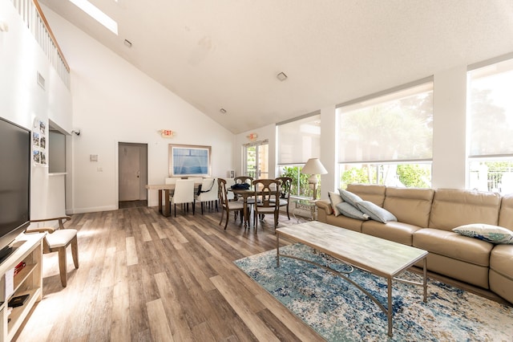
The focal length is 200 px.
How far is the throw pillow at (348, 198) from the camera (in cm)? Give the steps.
Edges: (338, 189), (359, 201)
Physical size ~ 37.5 cm
Size in pixels = sqrt((359 - 338)**2 + (201 - 189)**2) = 24 px
Distance from the camera = focal length * physical size / size in pixels = 200 * 37.5 / 24 = 312.5 cm
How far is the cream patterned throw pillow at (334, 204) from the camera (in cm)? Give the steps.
Edges: (331, 191), (337, 216)
Physical size ~ 40.4 cm
Size in pixels = sqrt((337 - 331)**2 + (216 - 191)**2) = 26 px
Distance from the camera = focal length * physical size / size in pixels = 200 * 40.4 / 26 = 310.8 cm
